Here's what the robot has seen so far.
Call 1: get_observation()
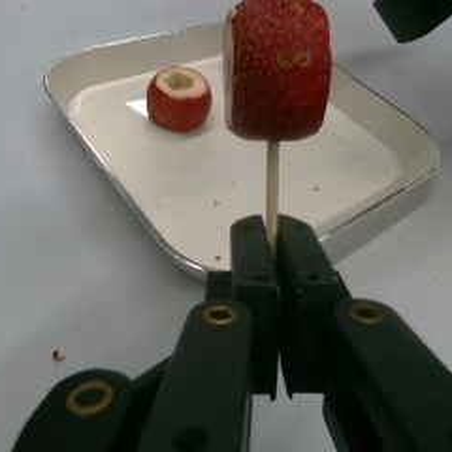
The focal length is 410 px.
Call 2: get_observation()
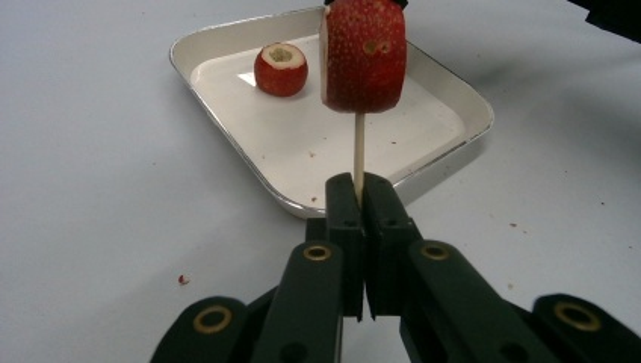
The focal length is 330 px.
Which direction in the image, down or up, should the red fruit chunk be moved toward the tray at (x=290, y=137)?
down
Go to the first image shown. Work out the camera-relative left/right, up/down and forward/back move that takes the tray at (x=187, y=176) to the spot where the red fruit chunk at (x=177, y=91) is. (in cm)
0.5 left; 3.9 up; 0.6 forward
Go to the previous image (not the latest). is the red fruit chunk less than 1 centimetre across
no
